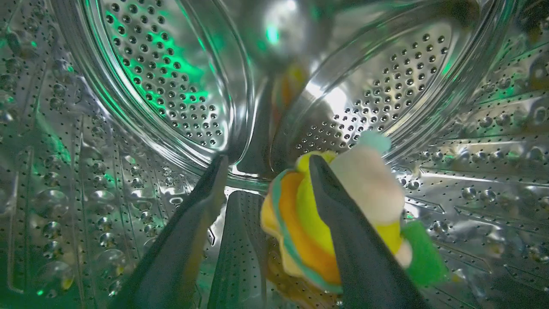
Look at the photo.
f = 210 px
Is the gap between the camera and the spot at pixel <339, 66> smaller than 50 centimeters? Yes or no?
Yes.
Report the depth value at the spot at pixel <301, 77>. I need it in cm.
30.2 centimeters.
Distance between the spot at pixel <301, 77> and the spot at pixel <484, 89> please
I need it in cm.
23.5 centimeters.
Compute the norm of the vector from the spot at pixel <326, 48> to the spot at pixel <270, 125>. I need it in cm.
13.4 centimeters.
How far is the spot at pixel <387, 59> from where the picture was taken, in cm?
29.0 centimeters.
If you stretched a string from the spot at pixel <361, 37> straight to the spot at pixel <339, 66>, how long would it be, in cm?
4.5 centimeters.
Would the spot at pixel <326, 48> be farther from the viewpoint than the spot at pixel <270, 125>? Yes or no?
No.
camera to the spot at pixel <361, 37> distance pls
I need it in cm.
27.5 centimeters.
